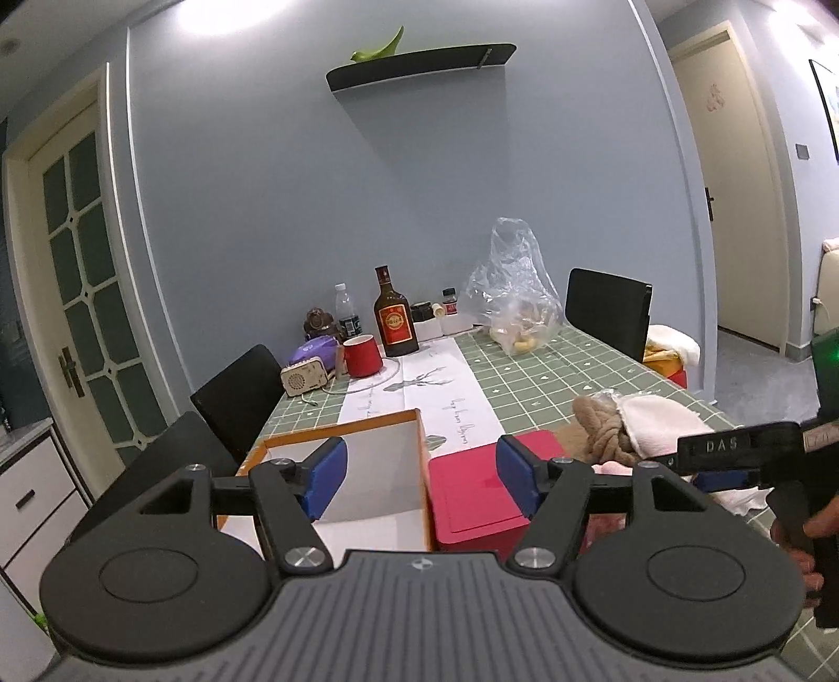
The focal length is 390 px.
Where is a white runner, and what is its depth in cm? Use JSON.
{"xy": [432, 380], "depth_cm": 85.7}
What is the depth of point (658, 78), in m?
1.074
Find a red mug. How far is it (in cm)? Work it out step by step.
Pixel: (362, 358)
Edges: (345, 362), (378, 351)
Span in pixels = √((378 − 345)² + (362 − 351)²) = 35 px
True span ≈ 8.8 cm
Distance from the camera = focal length × true span ÷ span in pixels = 390 × 8.8 ÷ 35 = 98.1 cm
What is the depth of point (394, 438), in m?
0.475
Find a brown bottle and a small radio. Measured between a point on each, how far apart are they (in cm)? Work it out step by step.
Brown bottle: at (391, 309), depth ≈ 105.0 cm
Small radio: at (301, 377), depth ≈ 95.1 cm
Offset across the image ≈ 28.3 cm
Depth offset = 105.0 − 95.1 = 9.9 cm
Straight-line distance = √(offset across the image² + depth offset²) = √(28.3² + 9.9²) = 30.0 cm
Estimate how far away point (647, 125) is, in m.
1.129
